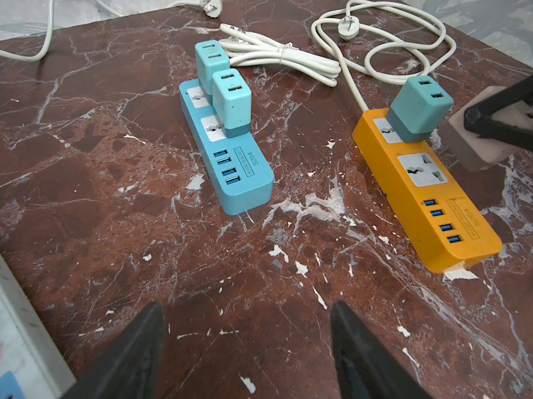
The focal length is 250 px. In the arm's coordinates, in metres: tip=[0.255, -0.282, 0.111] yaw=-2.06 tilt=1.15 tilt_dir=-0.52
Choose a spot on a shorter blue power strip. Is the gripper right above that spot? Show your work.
Shorter blue power strip: at (231, 166)
Going straight down, the gripper lands at: (237, 350)
Error right in the picture ≈ -0.009 m
Error up in the picture ≈ 0.128 m
Picture right, in the arm's axes = (cos(yaw), sin(yaw)) = (cos(-2.06), sin(-2.06)) = (-0.470, -0.883)
Picture up, in the arm's axes = (-sin(yaw), cos(yaw)) = (0.883, -0.470)
Move = error right × picture right + error up × picture up = -0.009 × (-0.470, -0.883) + 0.128 × (0.883, -0.470) = (0.117, -0.052) m
Target = tip + move = (0.255, -0.282) + (0.117, -0.052) = (0.372, -0.334) m
Distance to move = √(0.117² + (-0.052)²) = 0.128 m
Lined up (within 0.02 m)? 0.128 ≥ 0.02, so no
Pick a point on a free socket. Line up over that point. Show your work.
Free socket: at (421, 170)
Going straight down, the gripper lands at: (237, 350)
Error right in the picture ≈ 0.171 m
Error up in the picture ≈ 0.132 m
Picture right, in the arm's axes = (cos(yaw), sin(yaw)) = (cos(-2.06), sin(-2.06)) = (-0.470, -0.883)
Picture up, in the arm's axes = (-sin(yaw), cos(yaw)) = (0.883, -0.470)
Move = error right × picture right + error up × picture up = 0.171 × (-0.470, -0.883) + 0.132 × (0.883, -0.470) = (0.036, -0.213) m
Target = tip + move = (0.255, -0.282) + (0.036, -0.213) = (0.291, -0.495) m
Distance to move = √(0.036² + (-0.213)²) = 0.216 m
Already lined up (within 0.02 m)? 0.216 ≥ 0.02, so no
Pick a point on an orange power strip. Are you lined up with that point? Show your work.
Orange power strip: at (426, 197)
Going straight down, the gripper lands at: (237, 350)
Error right in the picture ≈ 0.160 m
Error up in the picture ≈ 0.101 m
Picture right, in the arm's axes = (cos(yaw), sin(yaw)) = (cos(-2.06), sin(-2.06)) = (-0.470, -0.883)
Picture up, in the arm's axes = (-sin(yaw), cos(yaw)) = (0.883, -0.470)
Move = error right × picture right + error up × picture up = 0.160 × (-0.470, -0.883) + 0.101 × (0.883, -0.470) = (0.014, -0.189) m
Target = tip + move = (0.255, -0.282) + (0.014, -0.189) = (0.269, -0.471) m
Distance to move = √(0.014² + (-0.189)²) = 0.190 m
Lined up (within 0.02 m)? 0.190 ≥ 0.02, so no
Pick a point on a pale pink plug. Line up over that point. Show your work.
Pale pink plug: at (456, 145)
Going straight down, the gripper lands at: (237, 350)
Error right in the picture ≈ 0.167 m
Error up in the picture ≈ 0.118 m
Picture right, in the arm's axes = (cos(yaw), sin(yaw)) = (cos(-2.06), sin(-2.06)) = (-0.470, -0.883)
Picture up, in the arm's axes = (-sin(yaw), cos(yaw)) = (0.883, -0.470)
Move = error right × picture right + error up × picture up = 0.167 × (-0.470, -0.883) + 0.118 × (0.883, -0.470) = (0.026, -0.203) m
Target = tip + move = (0.255, -0.282) + (0.026, -0.203) = (0.281, -0.485) m
Distance to move = √(0.026² + (-0.203)²) = 0.205 m
Already lined up (within 0.02 m)? 0.205 ≥ 0.02, so no
